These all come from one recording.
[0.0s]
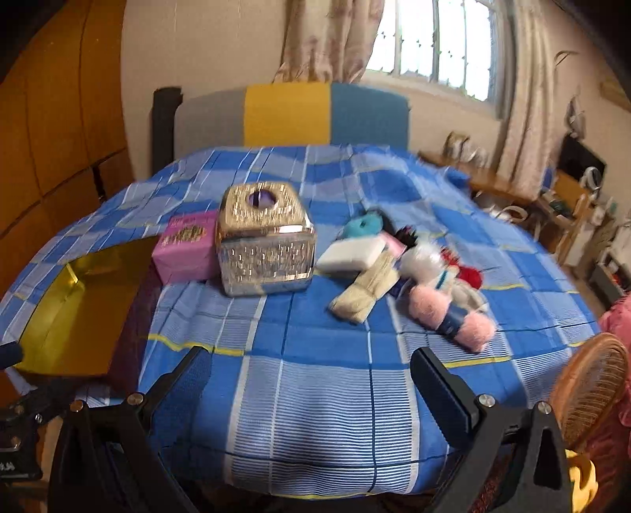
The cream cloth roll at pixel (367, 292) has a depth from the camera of 29.4cm.
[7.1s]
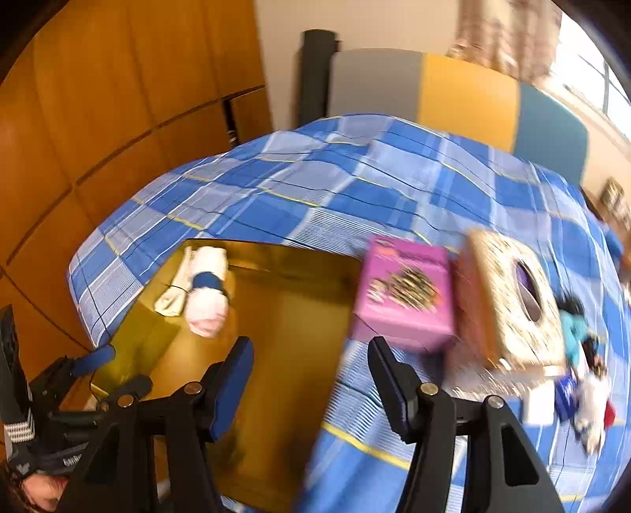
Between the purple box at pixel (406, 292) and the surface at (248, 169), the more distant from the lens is the surface at (248, 169).
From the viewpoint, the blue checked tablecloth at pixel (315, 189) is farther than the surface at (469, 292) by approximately 27.7cm.
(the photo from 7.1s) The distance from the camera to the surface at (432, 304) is 22.1cm.
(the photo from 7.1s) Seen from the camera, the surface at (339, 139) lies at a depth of 65.4cm.
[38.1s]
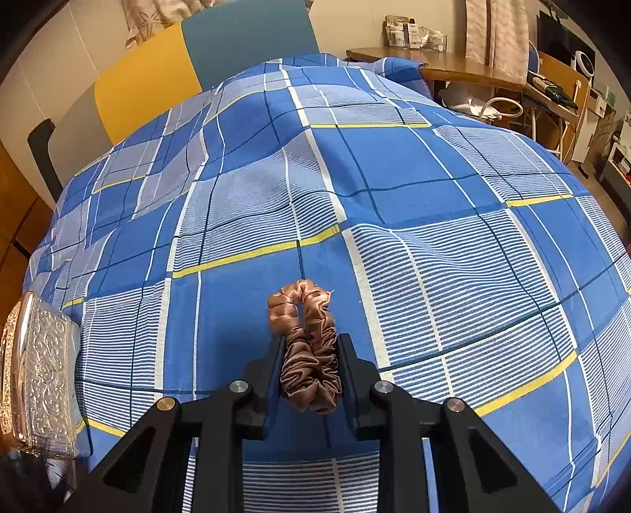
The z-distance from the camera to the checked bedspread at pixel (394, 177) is 21.7cm.
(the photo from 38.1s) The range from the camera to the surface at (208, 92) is 49.0cm.
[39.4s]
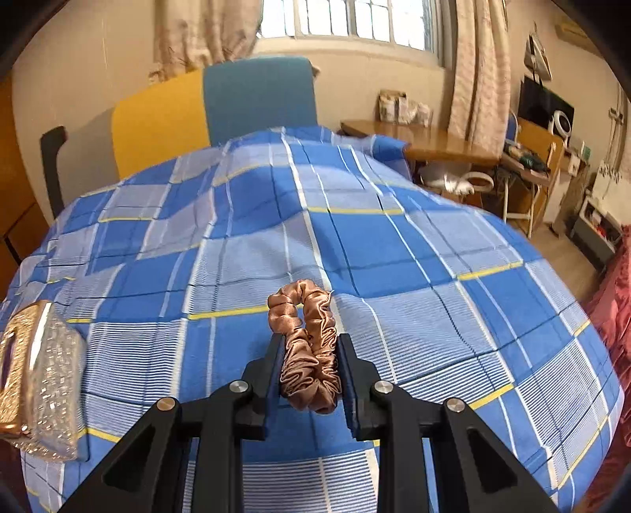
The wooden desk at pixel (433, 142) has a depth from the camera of 74.5cm.
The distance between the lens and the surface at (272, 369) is 8.6cm.
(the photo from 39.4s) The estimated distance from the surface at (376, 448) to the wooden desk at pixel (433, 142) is 97.9cm.
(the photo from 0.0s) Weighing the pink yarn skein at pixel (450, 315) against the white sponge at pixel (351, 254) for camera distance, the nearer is the pink yarn skein.
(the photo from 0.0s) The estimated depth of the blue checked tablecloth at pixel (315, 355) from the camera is 25.3cm.
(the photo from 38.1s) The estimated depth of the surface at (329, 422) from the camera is 12.9cm.
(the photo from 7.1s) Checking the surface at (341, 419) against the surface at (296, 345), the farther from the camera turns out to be the surface at (296, 345).
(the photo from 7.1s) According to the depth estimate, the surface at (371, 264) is 26.0cm from the camera.
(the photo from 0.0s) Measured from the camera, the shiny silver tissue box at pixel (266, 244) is 27.0cm away.
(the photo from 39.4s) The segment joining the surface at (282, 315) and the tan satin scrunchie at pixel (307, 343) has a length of 2.1cm.
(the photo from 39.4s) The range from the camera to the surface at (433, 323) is 24.0cm.
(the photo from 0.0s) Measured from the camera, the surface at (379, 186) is 64.9cm away.
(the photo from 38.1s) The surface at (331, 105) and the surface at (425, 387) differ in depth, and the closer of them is the surface at (425, 387).
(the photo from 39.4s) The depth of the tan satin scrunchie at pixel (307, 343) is 11.1cm.
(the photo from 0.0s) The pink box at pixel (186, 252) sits 30.8cm from the camera.
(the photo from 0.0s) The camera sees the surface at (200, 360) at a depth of 9.5cm.
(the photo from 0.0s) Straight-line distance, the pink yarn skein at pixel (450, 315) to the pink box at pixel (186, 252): 36.0cm.
